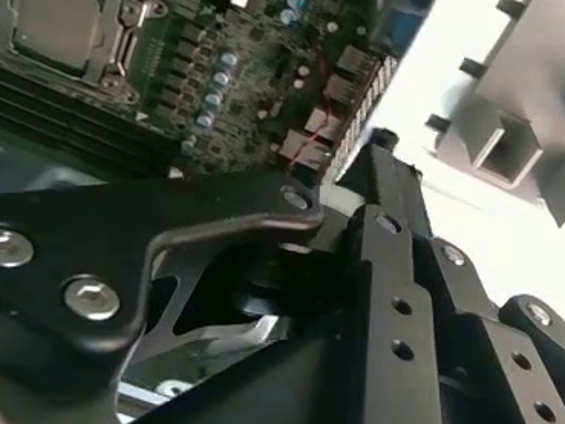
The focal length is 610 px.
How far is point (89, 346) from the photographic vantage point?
0.232 ft

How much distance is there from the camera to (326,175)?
1.084ft

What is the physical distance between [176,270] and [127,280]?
0.055 feet

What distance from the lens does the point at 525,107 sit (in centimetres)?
35.0

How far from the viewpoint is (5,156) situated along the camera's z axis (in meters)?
0.381

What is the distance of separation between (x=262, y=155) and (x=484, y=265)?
0.582ft

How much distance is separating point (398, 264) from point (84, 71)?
0.957ft

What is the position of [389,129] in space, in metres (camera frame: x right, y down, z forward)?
(0.035, -0.027, 0.195)

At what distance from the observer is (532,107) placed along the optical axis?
0.350 meters

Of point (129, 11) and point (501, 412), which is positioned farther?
point (129, 11)

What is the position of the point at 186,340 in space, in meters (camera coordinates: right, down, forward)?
(-0.017, 0.022, 0.108)

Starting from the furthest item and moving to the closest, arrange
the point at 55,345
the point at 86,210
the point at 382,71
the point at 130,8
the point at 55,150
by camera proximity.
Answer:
the point at 55,150, the point at 130,8, the point at 382,71, the point at 86,210, the point at 55,345

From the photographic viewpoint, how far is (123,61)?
34.9 cm

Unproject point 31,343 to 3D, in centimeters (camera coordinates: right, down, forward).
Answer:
(-2.8, 1.5, 7.1)

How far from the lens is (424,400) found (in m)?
0.077

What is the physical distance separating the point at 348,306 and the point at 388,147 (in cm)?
10.8

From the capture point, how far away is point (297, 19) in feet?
1.071

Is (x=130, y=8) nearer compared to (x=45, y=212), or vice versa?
(x=45, y=212)

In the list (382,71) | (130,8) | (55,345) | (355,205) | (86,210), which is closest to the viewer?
(55,345)

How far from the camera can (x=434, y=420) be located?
0.075 m

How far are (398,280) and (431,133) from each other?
0.286 metres

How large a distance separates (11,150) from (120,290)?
34.4cm
